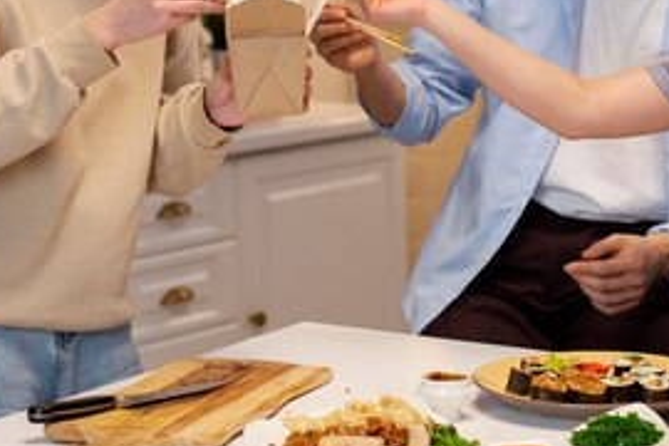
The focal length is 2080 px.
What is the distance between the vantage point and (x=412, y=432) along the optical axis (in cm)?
223

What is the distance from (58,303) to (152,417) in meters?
0.33

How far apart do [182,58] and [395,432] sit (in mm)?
901

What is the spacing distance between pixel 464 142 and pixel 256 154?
100cm

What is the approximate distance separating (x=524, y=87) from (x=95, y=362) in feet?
2.24

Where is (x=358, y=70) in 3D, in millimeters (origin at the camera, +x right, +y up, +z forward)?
(33, 216, 2947)

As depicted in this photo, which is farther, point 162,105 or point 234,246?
point 234,246

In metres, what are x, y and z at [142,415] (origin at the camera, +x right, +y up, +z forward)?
(-0.22, -0.22, 2.40)

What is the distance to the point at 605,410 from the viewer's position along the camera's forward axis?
236cm

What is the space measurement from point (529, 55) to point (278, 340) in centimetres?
52

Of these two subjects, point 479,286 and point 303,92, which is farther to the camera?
point 479,286

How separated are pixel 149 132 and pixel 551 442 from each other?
77 centimetres

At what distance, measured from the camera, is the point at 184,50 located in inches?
116

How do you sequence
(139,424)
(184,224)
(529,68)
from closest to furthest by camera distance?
1. (139,424)
2. (529,68)
3. (184,224)

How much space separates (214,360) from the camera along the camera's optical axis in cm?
268

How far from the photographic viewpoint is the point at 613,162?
3.10 meters

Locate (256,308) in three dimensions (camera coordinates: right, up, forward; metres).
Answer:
(-0.17, -0.19, 4.69)

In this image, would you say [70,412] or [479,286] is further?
[479,286]

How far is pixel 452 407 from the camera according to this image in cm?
241

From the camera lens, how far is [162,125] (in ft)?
9.24

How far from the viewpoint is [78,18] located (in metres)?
2.62

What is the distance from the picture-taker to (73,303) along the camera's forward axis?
268 centimetres

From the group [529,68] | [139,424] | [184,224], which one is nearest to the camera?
[139,424]
